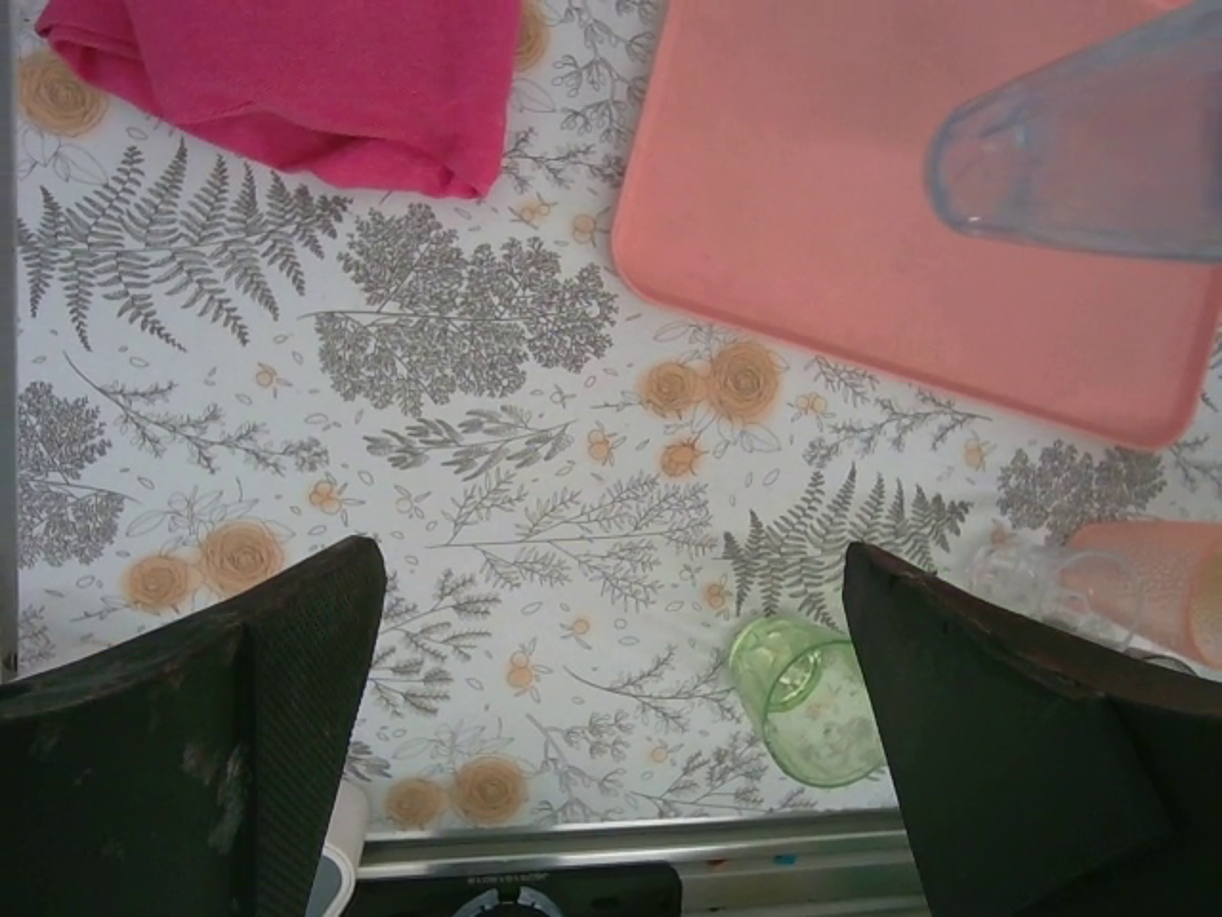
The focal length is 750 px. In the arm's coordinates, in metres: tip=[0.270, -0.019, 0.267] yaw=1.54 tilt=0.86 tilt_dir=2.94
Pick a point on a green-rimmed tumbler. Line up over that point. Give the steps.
Green-rimmed tumbler: pixel (821, 669)
Where the gripper would land: (526, 482)
Gap right in the image ≈ 0.168 m
Gap up in the image ≈ -0.111 m
Image right, in the arm's axes = (cos(yaw), sin(yaw)) = (cos(1.54), sin(1.54)) = (0.031, 1.000)
Image up, in the arm's axes = (-sin(yaw), cos(yaw)) = (-1.000, 0.031)
Move = gap right * image right + gap up * image up = 0.168 * (0.031, 1.000) + (-0.111) * (-1.000, 0.031) = (0.116, 0.165) m
New position = tip + move = (0.270, -0.019) + (0.116, 0.165) = (0.386, 0.146) m
Distance to move = sqrt(0.116^2 + 0.165^2) = 0.202 m
Lined up before moving (within 0.02 m)? 0.202 >= 0.02, so no
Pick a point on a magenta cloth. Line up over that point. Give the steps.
Magenta cloth: pixel (367, 94)
Where the gripper would land: (526, 482)
Gap right in the image ≈ -0.075 m
Gap up in the image ≈ 0.180 m
Image right, in the arm's axes = (cos(yaw), sin(yaw)) = (cos(1.54), sin(1.54)) = (0.031, 1.000)
Image up, in the arm's axes = (-sin(yaw), cos(yaw)) = (-1.000, 0.031)
Move = gap right * image right + gap up * image up = -0.075 * (0.031, 1.000) + 0.180 * (-1.000, 0.031) = (-0.182, -0.069) m
New position = tip + move = (0.270, -0.019) + (-0.182, -0.069) = (0.088, -0.088) m
Distance to move = sqrt((-0.182)^2 + (-0.069)^2) = 0.195 m
Lined up before moving (within 0.02 m)? 0.195 >= 0.02, so no
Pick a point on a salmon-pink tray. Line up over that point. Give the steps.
Salmon-pink tray: pixel (778, 218)
Where the gripper would land: (526, 482)
Gap right in the image ≈ 0.139 m
Gap up in the image ≈ 0.144 m
Image right, in the arm's axes = (cos(yaw), sin(yaw)) = (cos(1.54), sin(1.54)) = (0.031, 1.000)
Image up, in the arm's axes = (-sin(yaw), cos(yaw)) = (-1.000, 0.031)
Move = gap right * image right + gap up * image up = 0.139 * (0.031, 1.000) + 0.144 * (-1.000, 0.031) = (-0.140, 0.143) m
New position = tip + move = (0.270, -0.019) + (-0.140, 0.143) = (0.130, 0.124) m
Distance to move = sqrt((-0.140)^2 + 0.143^2) = 0.200 m
Lined up before moving (within 0.02 m)? 0.200 >= 0.02, so no
